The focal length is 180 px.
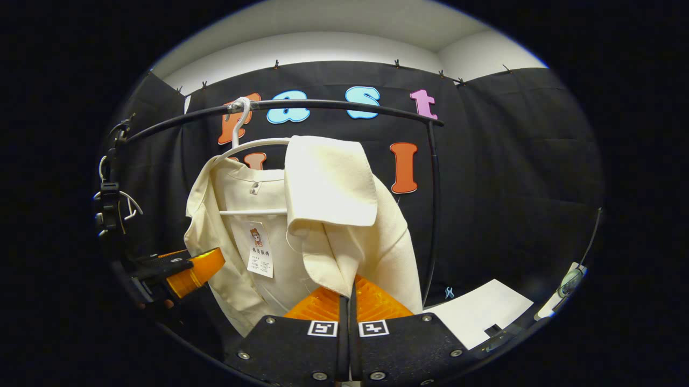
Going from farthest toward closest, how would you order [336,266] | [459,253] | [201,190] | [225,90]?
[459,253] > [225,90] > [201,190] > [336,266]

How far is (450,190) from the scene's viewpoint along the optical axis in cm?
97.3

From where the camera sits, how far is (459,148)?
0.937 metres

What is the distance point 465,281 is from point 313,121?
6.290ft

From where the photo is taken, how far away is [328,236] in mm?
133

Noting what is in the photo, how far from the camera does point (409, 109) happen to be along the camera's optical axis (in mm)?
875

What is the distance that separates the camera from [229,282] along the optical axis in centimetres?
21.8

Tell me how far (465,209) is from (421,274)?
62.8 centimetres

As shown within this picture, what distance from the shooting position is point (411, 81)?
0.849m

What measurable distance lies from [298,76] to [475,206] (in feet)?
5.212

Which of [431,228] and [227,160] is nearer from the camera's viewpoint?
[227,160]

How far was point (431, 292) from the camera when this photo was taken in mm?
1119

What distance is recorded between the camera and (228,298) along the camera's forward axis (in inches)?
8.14

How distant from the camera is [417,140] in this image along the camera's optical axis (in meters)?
0.912

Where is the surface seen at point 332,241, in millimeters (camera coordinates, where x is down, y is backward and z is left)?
(39, -131, 11)

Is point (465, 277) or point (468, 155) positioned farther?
point (465, 277)

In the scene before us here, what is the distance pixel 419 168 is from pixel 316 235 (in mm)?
955

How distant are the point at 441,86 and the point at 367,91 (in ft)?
2.078

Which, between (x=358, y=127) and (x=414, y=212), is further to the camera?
(x=414, y=212)

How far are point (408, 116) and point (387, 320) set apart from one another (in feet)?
1.330

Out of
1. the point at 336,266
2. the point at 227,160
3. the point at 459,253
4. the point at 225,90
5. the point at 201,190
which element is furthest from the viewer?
the point at 459,253

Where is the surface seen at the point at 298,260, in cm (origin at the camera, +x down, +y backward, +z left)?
(8.8, -19.4, 5.9)

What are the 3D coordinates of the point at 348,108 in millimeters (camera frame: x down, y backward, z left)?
(-185, -274, -5)
